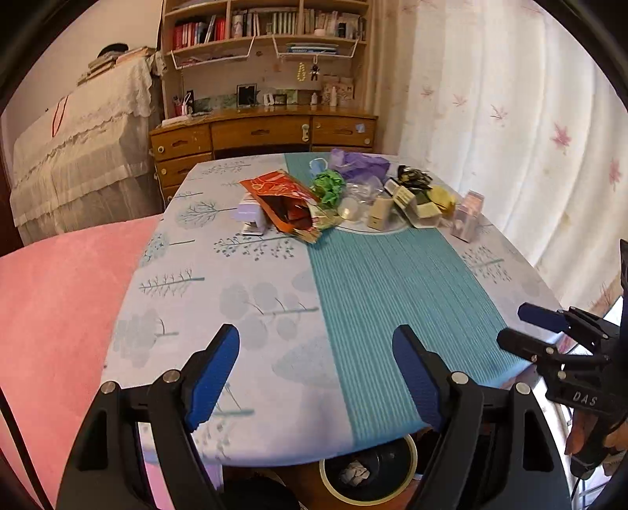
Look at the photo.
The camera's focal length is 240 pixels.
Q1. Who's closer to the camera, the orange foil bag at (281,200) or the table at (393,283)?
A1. the table

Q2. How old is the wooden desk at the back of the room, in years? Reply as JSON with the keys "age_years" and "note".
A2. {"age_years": null, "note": "The desk's age can't be told from the photo."}

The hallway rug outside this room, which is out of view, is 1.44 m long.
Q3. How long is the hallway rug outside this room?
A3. The hallway rug is 1.44 m long.

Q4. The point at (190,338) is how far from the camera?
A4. 209 mm

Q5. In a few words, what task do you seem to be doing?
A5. Clearing rubbish off the table

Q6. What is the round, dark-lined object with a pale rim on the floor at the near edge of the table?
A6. It looks like a waste bin with something pale and crumpled inside.

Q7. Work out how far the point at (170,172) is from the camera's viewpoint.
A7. 1037 mm

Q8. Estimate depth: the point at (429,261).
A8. 309 mm

